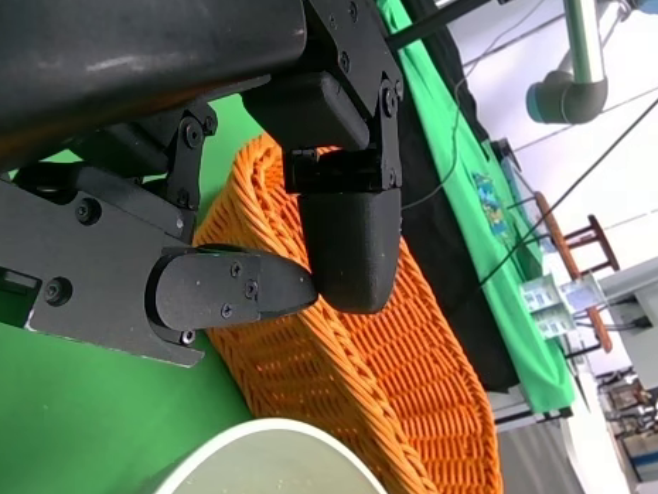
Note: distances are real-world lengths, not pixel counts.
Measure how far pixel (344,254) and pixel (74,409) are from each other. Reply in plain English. Somewhere around 14.7 centimeters.
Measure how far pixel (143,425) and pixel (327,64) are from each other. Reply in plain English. Somewhere around 20.2 centimeters.
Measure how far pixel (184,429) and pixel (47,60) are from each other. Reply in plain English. Somewhere around 24.6 centimeters.
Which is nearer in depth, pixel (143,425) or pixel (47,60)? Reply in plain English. Pixel (47,60), I think.
